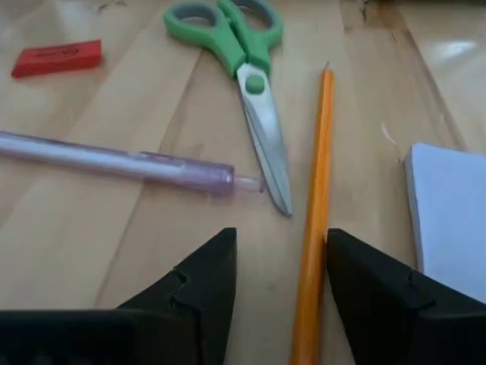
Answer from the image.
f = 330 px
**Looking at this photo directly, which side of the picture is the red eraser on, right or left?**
left

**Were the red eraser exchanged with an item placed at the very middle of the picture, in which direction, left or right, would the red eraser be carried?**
right

